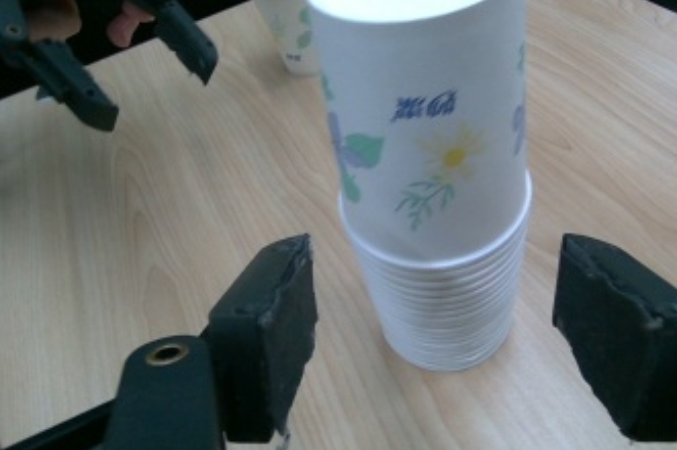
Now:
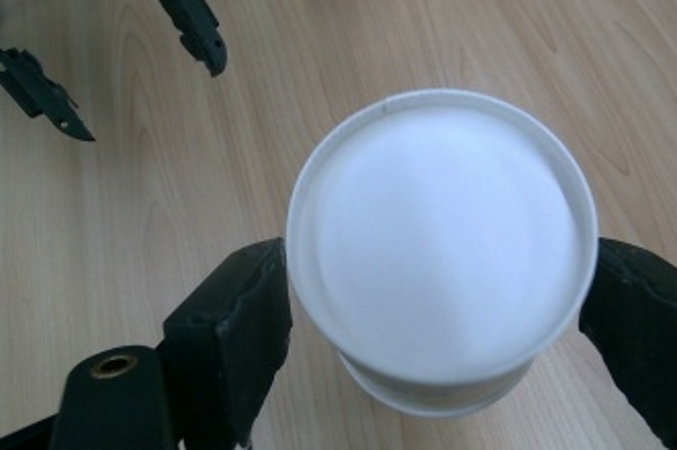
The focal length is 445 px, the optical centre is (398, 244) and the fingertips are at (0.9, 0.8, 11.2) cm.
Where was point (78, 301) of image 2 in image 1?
[78, 370]
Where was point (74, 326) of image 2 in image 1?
[74, 394]
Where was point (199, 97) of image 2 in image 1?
[187, 177]
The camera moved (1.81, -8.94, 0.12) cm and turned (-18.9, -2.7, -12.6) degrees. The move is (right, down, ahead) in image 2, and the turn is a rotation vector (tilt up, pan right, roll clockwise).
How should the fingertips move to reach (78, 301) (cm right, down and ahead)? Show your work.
In image 1: (78, 370)
Lens distortion: small
Corrected for the turn = (78, 370) rotated by (18.9, 2.7, 12.6) degrees = (109, 153)
Disparity in y = 153 − 301 = -148 px
Pixels from centre = 153 − 244 = -91 px
Depth = (focal length × move down − pixels from centre × move ahead) / disparity = (445 × (-8.94) − (-91) × 0.12) / (-148) = (-3978.3 − (-10.92)) / (-148) = -3967.38 / (-148) = 26.8 cm
Right of the camera ≈ -19.5 cm
Down from the camera ≈ 3.5 cm
Offset = (right, down, depth) − fingertips = (-19.5, 3.5, 26.8) − (0.9, 0.8, 11.2) = (-20.4, 2.7, 15.6) cm
Between the fingers? no
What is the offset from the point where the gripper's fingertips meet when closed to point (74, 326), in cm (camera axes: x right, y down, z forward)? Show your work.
In image 1: (74, 394)
Lens distortion: small
Corrected for the turn = (74, 394) rotated by (18.9, 2.7, 12.6) degrees = (106, 174)
Disparity in y = 174 − 326 = -152 px
Pixels from centre = 174 − 244 = -70 px
Depth = (focal length × move down − pixels from centre × move ahead) / disparity = (445 × (-8.94) − (-70) × 0.12) / (-152) = (-3978.3 − (-8.4)) / (-152) = -3969.9 / (-152) = 26.1 cm
Right of the camera ≈ -19.2 cm
Down from the camera ≈ 4.8 cm
Offset = (right, down, depth) − fingertips = (-19.2, 4.8, 26.1) − (0.9, 0.8, 11.2) = (-20.1, 4.0, 14.9) cm
Between the fingers? no
